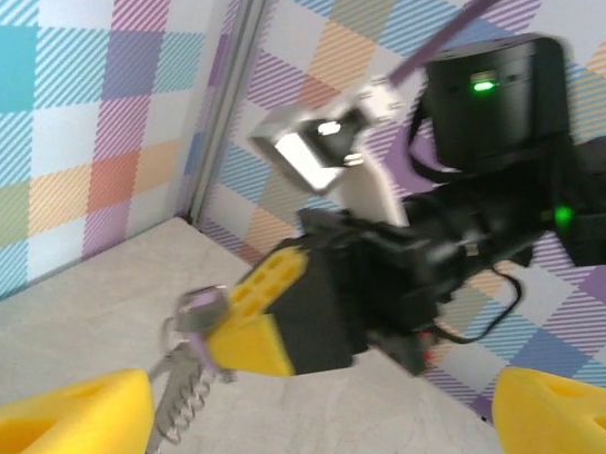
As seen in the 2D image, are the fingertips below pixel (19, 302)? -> Yes.
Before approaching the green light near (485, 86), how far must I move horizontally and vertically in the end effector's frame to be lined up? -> The alignment correction needed for the green light near (485, 86) in the gripper's frame is 8.0cm to the right and 4.1cm up.
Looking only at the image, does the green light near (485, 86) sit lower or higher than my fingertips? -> The green light near (485, 86) is higher in the image.
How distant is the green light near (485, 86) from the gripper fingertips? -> The fingertips are 17.6cm from the green light near (485, 86).
